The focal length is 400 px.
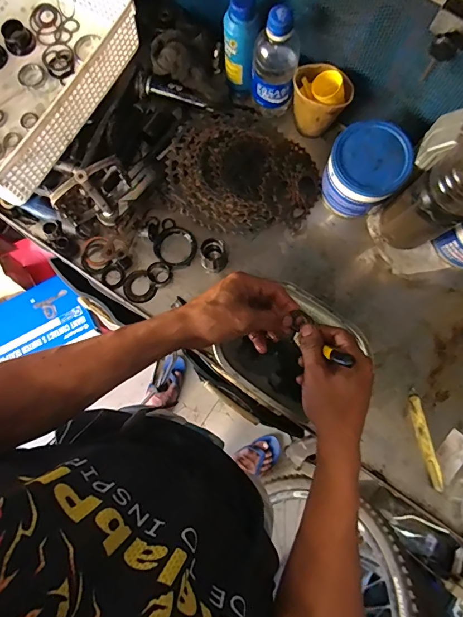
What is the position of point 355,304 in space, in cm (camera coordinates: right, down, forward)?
(18.2, -0.5, 58.8)

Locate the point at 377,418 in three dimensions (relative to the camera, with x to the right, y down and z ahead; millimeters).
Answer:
(204, 153, 560)

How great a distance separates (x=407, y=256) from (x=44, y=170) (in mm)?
534

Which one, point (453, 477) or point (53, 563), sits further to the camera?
point (453, 477)

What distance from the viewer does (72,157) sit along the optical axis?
0.588m

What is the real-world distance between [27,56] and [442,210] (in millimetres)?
623

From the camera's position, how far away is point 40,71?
1.953 ft

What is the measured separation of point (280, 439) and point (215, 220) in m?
0.961

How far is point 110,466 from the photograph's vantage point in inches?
13.63

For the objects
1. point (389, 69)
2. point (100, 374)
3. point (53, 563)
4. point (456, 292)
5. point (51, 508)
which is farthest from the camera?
point (456, 292)

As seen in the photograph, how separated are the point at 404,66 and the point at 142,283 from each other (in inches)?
17.43

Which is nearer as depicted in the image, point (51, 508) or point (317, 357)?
point (51, 508)

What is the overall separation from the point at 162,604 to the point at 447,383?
481 millimetres

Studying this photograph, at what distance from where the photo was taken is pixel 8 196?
53.6 centimetres

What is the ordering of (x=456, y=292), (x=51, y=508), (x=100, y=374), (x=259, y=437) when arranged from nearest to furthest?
(x=51, y=508) < (x=100, y=374) < (x=456, y=292) < (x=259, y=437)

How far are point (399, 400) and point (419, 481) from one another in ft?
0.354

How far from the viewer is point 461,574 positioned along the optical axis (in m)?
1.008

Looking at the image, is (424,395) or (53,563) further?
(424,395)

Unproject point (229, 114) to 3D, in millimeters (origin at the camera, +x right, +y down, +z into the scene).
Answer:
(-3, -299, 616)

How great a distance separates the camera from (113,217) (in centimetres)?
57.3

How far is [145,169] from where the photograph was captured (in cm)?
58.7

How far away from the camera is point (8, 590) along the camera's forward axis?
0.623 ft

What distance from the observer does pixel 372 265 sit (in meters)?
0.597
